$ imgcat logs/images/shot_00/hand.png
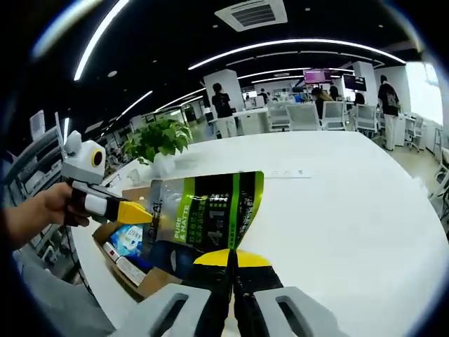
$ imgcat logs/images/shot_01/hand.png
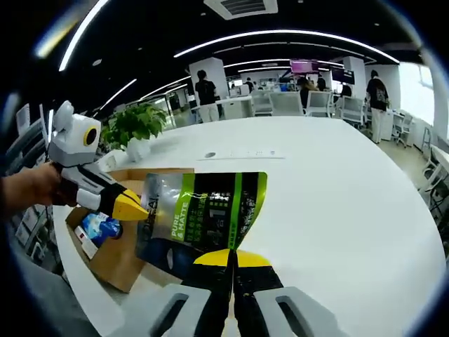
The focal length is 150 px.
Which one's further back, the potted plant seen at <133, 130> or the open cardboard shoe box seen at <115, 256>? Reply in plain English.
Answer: The potted plant sits farther back.
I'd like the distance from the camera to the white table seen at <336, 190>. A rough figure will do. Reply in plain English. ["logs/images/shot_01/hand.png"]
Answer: 10 inches.
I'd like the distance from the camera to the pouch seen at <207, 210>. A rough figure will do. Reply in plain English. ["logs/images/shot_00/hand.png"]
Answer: About 6 inches from the camera.
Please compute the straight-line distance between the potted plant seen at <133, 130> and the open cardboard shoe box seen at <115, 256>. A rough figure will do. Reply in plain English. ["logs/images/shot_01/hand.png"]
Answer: 24 inches
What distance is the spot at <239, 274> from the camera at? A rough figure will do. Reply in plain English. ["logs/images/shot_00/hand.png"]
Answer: 3 inches.
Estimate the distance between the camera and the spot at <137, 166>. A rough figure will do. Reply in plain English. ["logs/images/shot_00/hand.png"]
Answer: About 48 inches.
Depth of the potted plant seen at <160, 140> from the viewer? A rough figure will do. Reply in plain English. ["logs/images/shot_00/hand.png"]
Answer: Estimated at 25 inches.
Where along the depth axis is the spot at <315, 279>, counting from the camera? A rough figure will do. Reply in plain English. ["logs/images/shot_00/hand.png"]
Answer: About 7 inches from the camera.
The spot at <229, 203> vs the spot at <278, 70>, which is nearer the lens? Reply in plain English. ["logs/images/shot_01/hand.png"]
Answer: The nearer one is the spot at <229, 203>.
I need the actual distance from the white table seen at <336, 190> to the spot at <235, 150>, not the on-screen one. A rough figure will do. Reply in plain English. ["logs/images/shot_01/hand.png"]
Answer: I'd say 14 inches.
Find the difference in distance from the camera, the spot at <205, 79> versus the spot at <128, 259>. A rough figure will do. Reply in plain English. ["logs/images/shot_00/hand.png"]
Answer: Looks like 177 inches.
